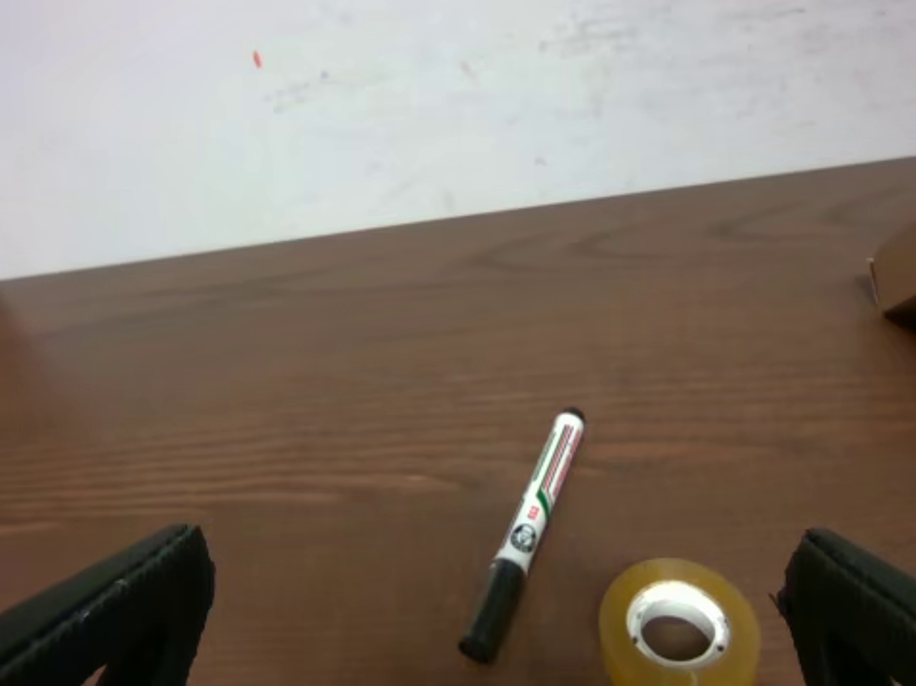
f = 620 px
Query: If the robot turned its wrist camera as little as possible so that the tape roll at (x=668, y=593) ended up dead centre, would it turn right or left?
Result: right
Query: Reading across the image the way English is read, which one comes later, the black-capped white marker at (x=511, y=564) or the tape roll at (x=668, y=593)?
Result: the tape roll
